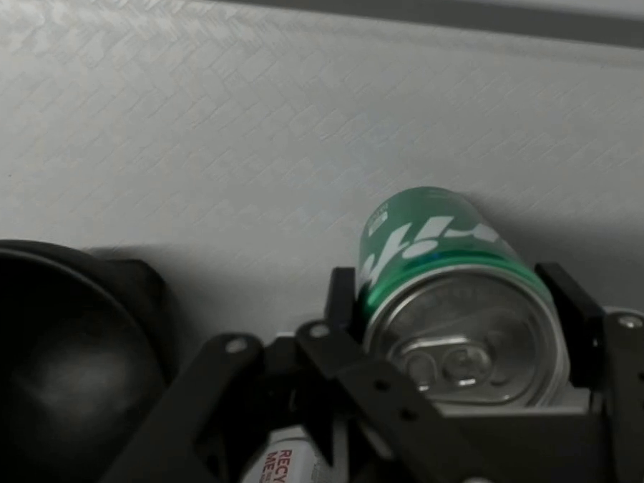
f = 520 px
The picture puts point [220, 77] at a depth of 23.5 cm.
The 3D distance between the upright green can at pixel [428, 237] and point [127, 225] comes to 16.4 cm.
Measured from the camera, the closer of the upright green can at pixel [428, 237] and point [209, 334] is the upright green can at pixel [428, 237].
Point [265, 121] lies at a distance from point [512, 274] of about 14.6 cm.
